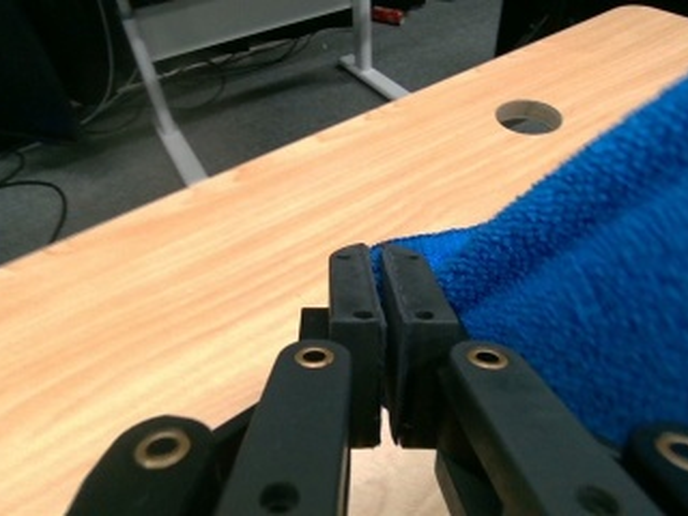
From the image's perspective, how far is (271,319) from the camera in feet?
0.821

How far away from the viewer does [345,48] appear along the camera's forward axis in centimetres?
185.7

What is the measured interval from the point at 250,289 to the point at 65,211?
125.0cm

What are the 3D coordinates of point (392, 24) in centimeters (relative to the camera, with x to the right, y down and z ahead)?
(20.4, -99.4, 198.3)

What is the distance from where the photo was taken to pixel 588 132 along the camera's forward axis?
0.350 metres

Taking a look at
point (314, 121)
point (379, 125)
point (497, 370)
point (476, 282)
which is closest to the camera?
point (497, 370)

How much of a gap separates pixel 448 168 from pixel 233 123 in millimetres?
1331

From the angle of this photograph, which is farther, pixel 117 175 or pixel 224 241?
pixel 117 175

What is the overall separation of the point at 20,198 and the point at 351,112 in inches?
41.01

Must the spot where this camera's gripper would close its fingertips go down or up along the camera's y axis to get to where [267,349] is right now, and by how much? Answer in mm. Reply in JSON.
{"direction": "down", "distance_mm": 40}

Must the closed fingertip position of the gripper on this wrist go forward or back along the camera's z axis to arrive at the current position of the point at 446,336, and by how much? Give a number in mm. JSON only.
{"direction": "back", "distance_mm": 34}

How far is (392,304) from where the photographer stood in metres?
0.089

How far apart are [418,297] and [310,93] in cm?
165.9

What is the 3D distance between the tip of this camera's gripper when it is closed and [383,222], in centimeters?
18.7

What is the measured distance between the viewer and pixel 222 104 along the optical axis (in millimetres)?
1613

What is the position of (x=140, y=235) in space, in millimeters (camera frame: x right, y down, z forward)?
(-133, -15, 298)

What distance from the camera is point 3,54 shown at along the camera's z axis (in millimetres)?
1123

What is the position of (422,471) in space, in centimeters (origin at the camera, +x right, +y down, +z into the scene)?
(3.3, 9.0, 19.6)

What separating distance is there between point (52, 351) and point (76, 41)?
160.0 cm

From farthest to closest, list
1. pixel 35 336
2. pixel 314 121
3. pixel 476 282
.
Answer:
1. pixel 314 121
2. pixel 35 336
3. pixel 476 282

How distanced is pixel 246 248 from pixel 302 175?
76 millimetres

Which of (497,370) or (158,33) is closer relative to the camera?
(497,370)

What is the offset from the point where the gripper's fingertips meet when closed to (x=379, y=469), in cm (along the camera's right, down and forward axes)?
(0.9, 8.3, 8.5)

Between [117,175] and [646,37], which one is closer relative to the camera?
[646,37]

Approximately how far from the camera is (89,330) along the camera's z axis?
250mm

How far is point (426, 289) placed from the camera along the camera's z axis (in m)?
0.090

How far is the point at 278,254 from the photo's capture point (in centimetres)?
28.1
